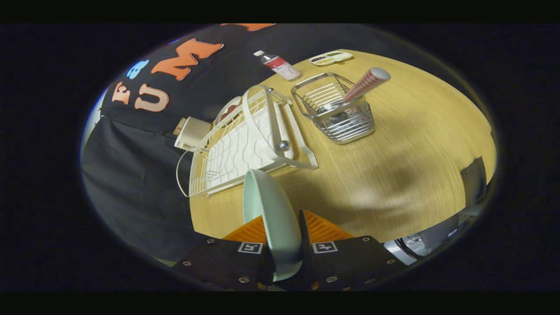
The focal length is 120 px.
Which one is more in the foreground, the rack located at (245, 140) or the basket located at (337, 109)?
The basket
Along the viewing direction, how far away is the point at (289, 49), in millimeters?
About 388 mm
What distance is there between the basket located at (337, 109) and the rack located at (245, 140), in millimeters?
About 305 mm
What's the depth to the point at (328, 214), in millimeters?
About 181 mm
